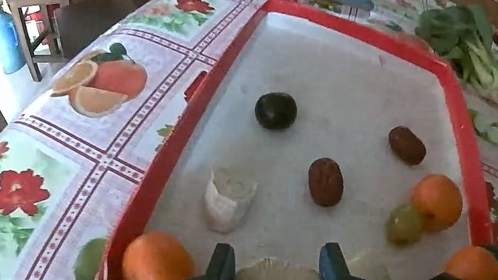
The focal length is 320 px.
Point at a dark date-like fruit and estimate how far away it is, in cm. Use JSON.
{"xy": [325, 171], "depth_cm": 18.4}
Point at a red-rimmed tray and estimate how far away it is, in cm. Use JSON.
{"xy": [356, 81], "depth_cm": 27.1}
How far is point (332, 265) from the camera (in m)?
0.103
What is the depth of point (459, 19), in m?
0.368
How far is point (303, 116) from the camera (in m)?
0.231
